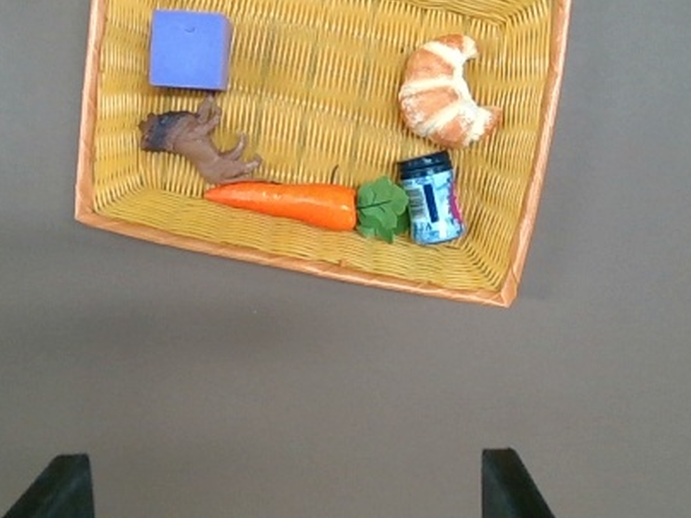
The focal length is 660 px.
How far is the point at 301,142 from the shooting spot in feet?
2.015

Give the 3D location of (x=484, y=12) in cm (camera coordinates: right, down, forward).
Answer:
(12.5, -22.1, 58.1)

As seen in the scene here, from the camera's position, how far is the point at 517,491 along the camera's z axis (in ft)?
0.429

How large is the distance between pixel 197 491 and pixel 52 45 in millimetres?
453

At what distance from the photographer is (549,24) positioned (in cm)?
54.7

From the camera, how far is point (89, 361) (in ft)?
2.122

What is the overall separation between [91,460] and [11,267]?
0.679 ft

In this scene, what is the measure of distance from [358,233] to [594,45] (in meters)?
0.277

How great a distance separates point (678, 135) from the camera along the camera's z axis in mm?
613

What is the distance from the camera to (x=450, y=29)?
0.595 m

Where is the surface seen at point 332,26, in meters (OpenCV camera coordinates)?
(-0.012, -0.213, 0.593)

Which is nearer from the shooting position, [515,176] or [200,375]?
[515,176]

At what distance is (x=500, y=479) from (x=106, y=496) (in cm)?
62.9

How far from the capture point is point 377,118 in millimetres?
610

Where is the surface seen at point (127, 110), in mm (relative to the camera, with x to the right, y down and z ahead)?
(-197, -134, 586)

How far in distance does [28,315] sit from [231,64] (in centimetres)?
31.3

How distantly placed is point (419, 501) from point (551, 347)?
201 millimetres

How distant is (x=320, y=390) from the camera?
65.3 centimetres

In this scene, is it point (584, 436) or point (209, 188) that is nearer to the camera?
point (209, 188)

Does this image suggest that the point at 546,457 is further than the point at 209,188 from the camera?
Yes

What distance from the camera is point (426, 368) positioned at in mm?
650
